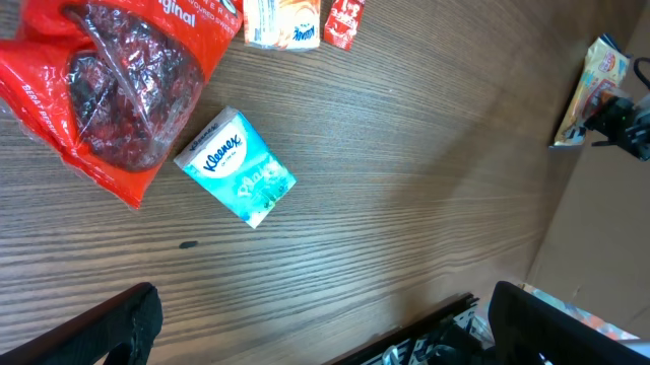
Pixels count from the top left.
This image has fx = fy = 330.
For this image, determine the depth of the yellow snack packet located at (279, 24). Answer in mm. Roughly 196 mm
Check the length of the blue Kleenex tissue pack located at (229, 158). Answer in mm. Roughly 71 mm
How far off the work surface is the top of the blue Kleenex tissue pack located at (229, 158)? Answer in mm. Roughly 32 mm
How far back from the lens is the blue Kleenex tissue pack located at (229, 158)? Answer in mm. Roughly 211 mm
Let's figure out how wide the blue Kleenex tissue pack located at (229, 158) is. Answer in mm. Roughly 48 mm
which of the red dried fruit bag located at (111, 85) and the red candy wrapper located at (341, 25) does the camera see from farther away The red candy wrapper
